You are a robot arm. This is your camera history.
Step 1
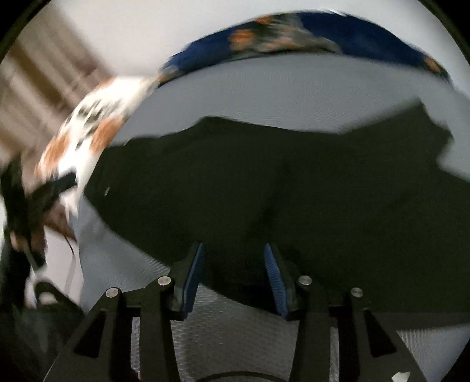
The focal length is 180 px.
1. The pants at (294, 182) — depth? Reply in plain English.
Around 6.5 inches.
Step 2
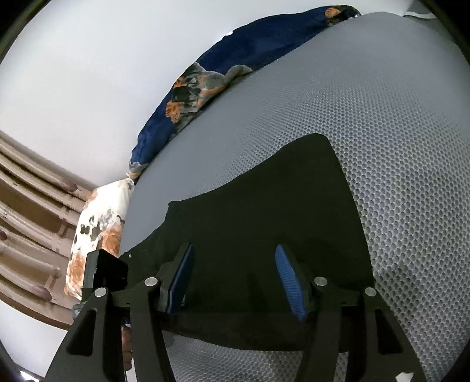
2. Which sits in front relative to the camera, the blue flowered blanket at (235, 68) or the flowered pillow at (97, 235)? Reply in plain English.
The blue flowered blanket is in front.
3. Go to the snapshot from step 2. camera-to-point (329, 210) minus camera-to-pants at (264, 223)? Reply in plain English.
Looks like -1.7 inches.
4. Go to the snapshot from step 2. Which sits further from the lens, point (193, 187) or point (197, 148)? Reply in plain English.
Probably point (197, 148).
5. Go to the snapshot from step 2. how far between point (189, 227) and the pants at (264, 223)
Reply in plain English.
The distance is about 5.4 inches.
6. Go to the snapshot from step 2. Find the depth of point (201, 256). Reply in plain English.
Depth: 9.2 inches.
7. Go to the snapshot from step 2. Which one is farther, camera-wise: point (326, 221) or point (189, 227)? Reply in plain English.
Point (189, 227), I'd say.
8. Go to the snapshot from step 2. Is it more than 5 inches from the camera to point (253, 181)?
Yep
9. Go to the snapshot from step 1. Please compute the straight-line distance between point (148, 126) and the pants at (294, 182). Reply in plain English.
I'd say 16.0 inches.
